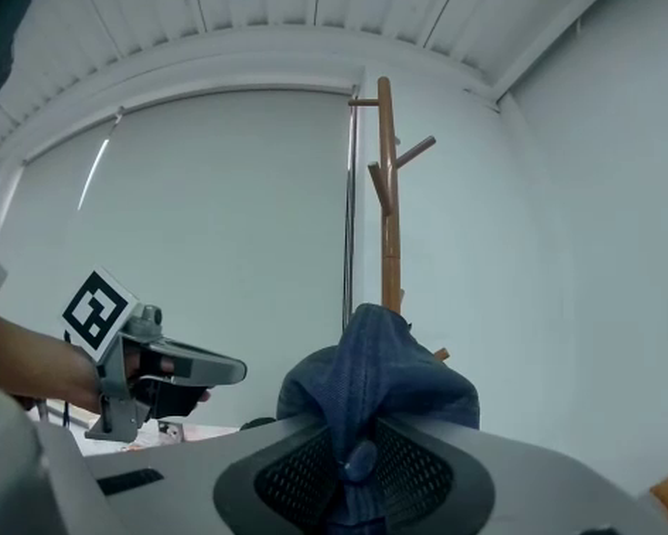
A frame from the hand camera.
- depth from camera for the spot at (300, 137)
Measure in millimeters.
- 935 mm
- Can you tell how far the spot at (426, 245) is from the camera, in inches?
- 28.4 in
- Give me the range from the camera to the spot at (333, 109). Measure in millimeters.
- 956 mm
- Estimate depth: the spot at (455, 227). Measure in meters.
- 0.740 m
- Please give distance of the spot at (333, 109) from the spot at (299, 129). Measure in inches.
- 7.8 in
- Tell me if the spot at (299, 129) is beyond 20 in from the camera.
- yes
